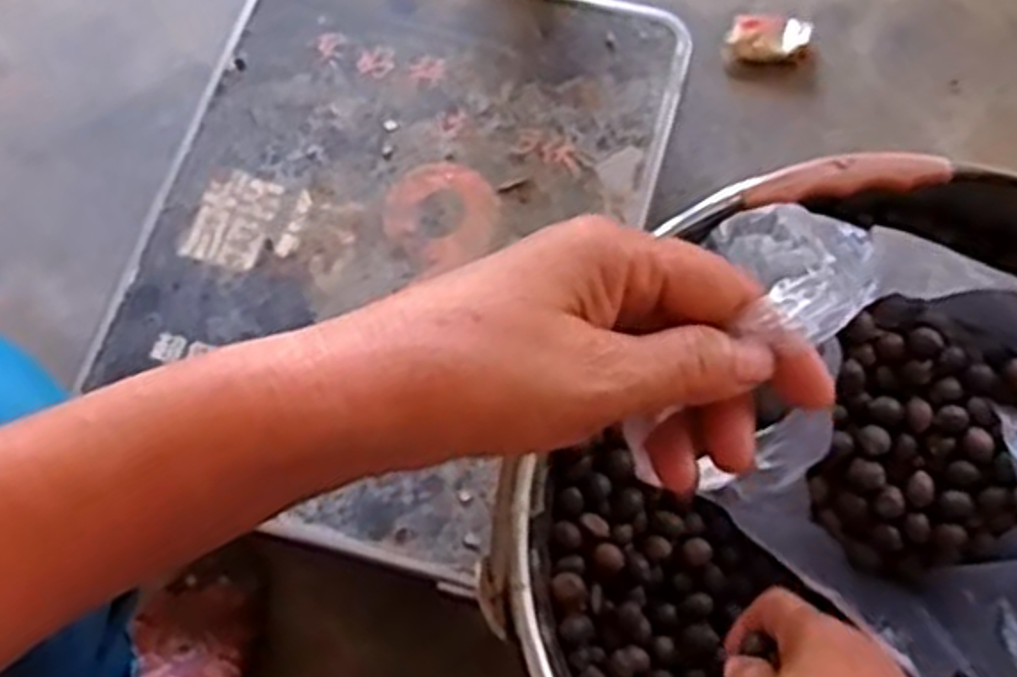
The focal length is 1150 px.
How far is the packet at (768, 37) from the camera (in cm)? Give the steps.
Endpoints: (725, 37), (810, 45)
True size ≈ 6.6 cm
Size in pixels = √((810 - 725)² + (45 - 37)²) = 85 px
Depth = focal length · true size / size in pixels = 1150 · 6.6 / 85 = 89.3 cm
